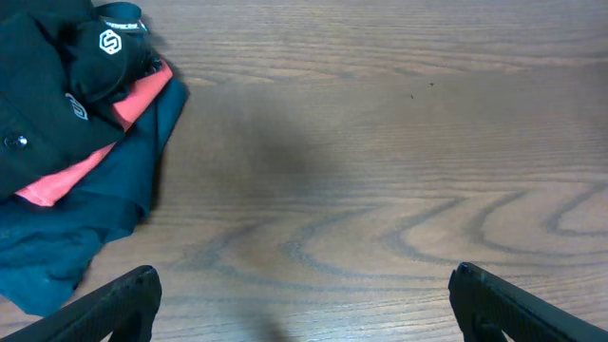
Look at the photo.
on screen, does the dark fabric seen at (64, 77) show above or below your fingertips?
above
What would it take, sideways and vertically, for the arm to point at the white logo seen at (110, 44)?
left by 171 millimetres; up by 55 millimetres
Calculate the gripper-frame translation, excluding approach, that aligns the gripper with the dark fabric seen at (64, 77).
left by 180 millimetres; up by 35 millimetres
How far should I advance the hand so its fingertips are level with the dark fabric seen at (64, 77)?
163 millimetres
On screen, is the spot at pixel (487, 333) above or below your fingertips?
below
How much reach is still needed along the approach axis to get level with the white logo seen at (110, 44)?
217 millimetres
